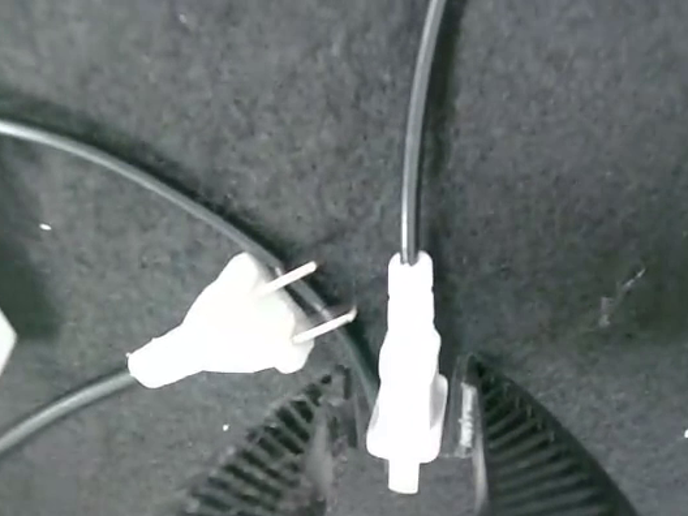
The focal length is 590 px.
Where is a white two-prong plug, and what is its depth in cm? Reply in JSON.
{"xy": [244, 326], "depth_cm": 11.6}
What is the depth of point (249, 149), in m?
0.108
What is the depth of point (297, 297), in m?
0.122
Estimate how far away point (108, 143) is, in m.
0.109
